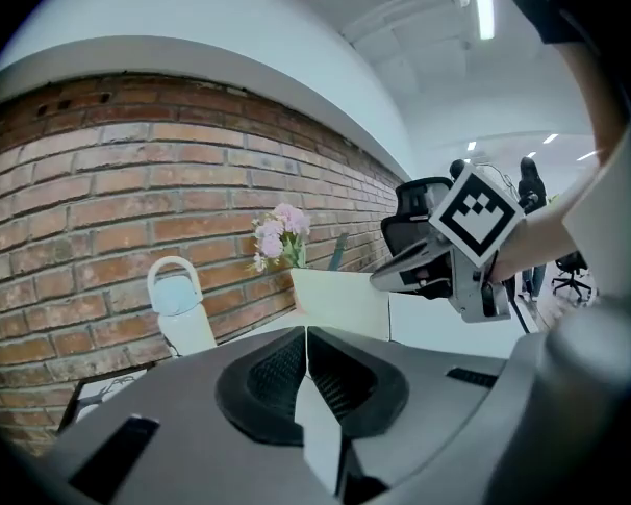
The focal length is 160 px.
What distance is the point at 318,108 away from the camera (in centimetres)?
45.0

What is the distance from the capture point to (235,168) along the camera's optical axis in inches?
13.50

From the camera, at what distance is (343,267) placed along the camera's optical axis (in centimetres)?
67.8

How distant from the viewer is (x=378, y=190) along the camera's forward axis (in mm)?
1049

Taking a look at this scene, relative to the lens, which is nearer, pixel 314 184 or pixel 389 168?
pixel 314 184

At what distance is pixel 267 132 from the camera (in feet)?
1.32

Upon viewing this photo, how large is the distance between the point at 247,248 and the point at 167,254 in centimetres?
18.2

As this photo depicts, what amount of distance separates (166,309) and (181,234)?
161 mm

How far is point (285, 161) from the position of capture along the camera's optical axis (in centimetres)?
46.0

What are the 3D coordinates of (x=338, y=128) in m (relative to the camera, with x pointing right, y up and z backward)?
(0.111, 0.555, -0.593)

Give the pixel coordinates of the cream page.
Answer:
(341, 299)

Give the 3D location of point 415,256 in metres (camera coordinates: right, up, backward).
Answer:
(0.115, -0.005, -0.164)

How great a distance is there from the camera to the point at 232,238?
1.128ft

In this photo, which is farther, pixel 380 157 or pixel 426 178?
pixel 380 157

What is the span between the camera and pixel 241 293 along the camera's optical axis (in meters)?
0.35

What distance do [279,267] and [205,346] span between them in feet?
0.90

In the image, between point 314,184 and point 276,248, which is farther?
point 314,184

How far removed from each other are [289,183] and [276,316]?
16.09 inches
